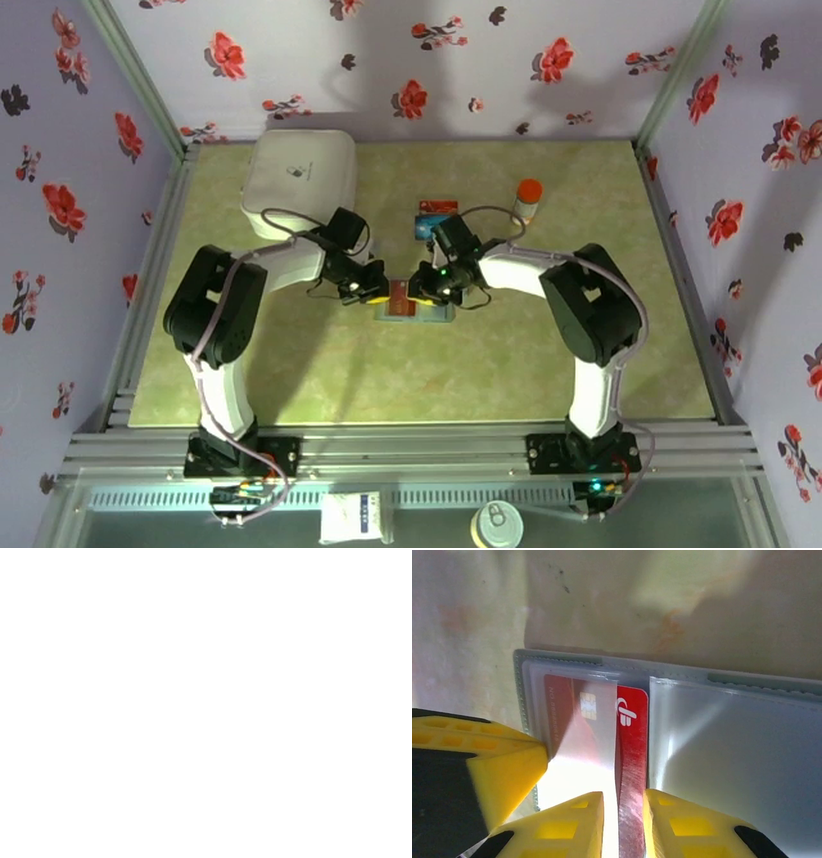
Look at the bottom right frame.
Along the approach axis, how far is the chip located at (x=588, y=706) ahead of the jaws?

approx. 2.8 centimetres

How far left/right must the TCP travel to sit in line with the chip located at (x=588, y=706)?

1.5 centimetres left

